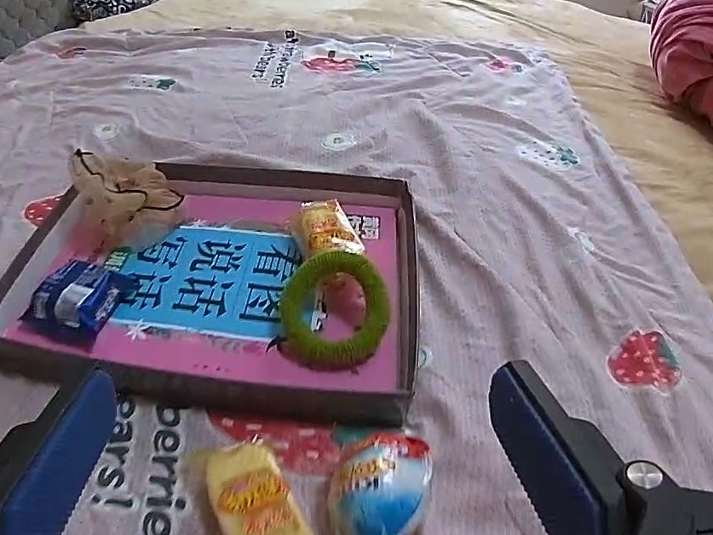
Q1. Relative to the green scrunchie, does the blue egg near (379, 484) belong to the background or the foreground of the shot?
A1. The foreground

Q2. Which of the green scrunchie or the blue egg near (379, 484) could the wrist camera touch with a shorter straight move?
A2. The blue egg

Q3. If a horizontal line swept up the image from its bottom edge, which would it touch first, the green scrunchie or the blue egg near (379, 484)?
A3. The blue egg

